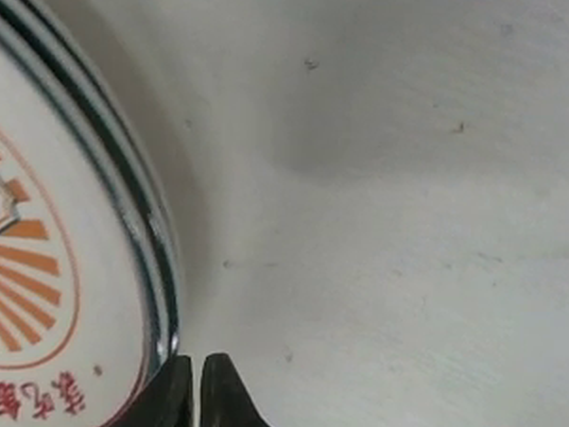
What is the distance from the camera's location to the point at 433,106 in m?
0.148

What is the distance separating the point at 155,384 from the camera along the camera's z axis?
0.390ft

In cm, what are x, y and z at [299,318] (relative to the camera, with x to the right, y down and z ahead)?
(0.4, 2.7, 19.5)

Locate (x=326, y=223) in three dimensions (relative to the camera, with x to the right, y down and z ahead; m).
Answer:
(0.009, 0.003, 0.174)

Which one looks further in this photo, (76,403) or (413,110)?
(76,403)

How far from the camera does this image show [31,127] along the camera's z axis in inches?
6.78

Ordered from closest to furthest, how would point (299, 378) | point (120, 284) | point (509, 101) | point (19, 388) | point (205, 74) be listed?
point (509, 101) → point (205, 74) → point (120, 284) → point (299, 378) → point (19, 388)

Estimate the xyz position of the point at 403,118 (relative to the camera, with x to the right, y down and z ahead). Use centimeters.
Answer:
(2.3, -1.9, 15.2)

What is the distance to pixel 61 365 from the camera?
0.222m

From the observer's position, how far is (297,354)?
202 mm

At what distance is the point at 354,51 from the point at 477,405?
9.5 cm

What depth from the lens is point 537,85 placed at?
13.9 cm

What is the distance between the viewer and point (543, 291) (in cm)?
16.3

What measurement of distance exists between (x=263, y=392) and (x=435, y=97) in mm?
107

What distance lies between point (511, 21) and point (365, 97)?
31mm

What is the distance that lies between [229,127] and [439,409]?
0.299 feet

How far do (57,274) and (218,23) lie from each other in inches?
3.42

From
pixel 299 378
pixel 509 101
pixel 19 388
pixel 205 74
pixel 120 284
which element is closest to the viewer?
pixel 509 101

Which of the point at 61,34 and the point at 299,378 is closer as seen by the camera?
the point at 61,34

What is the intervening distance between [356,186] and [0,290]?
11.5 centimetres

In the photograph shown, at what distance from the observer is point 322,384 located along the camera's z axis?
0.674ft

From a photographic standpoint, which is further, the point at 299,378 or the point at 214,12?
the point at 299,378

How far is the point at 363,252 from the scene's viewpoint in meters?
0.175
